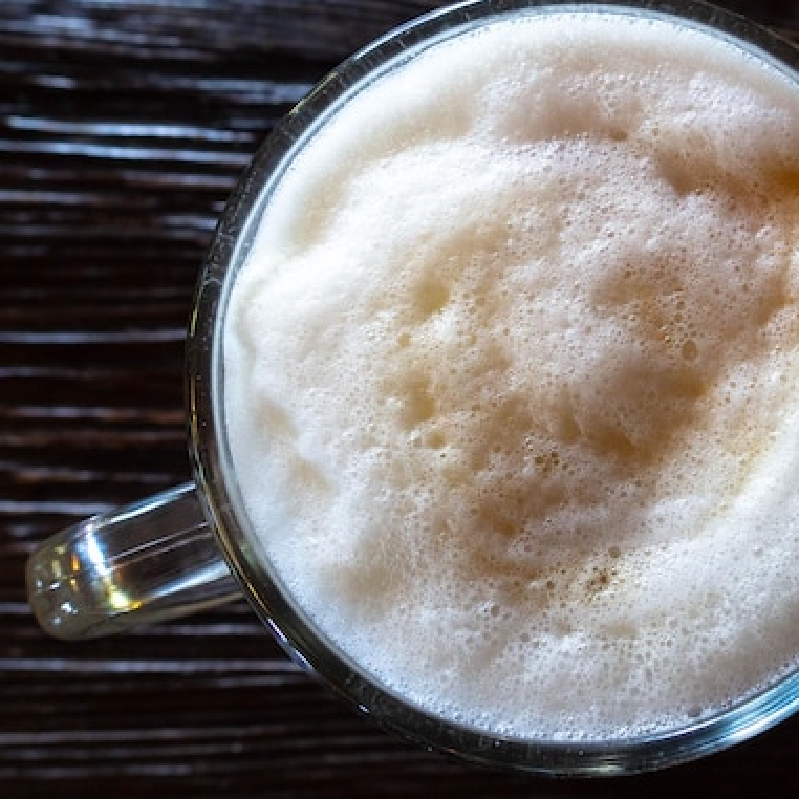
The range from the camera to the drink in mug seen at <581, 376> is 10 inches.
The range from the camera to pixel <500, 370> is 10 inches.
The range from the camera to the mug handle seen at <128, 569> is 11 inches.
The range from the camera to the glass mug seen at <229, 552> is 11 inches.
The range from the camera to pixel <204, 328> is 11 inches.
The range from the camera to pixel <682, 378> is 10 inches.
